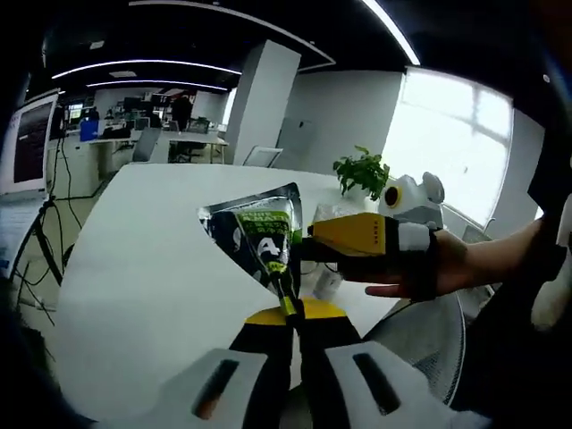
- the surface at column 237, row 273 distance from viewpoint: 0.375 m
- depth of the surface at column 166, row 262: 0.333 m
- sensor-to-surface at column 229, row 130 distance: 2.928 m
